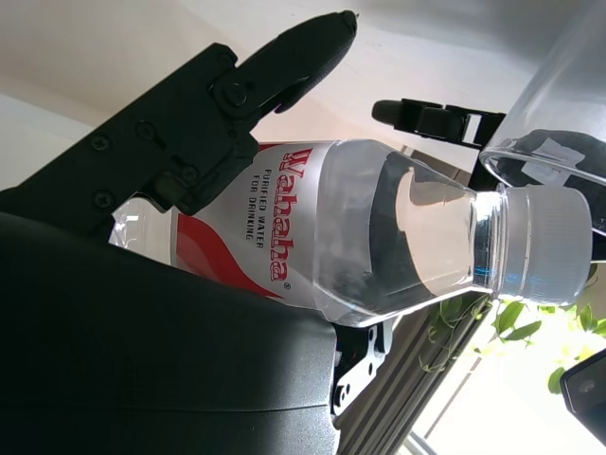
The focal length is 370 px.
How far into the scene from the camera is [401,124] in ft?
0.90

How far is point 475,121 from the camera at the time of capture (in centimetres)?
25.3

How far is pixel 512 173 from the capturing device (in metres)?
0.13

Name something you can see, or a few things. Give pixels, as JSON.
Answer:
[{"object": "cap", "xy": [544, 242]}]
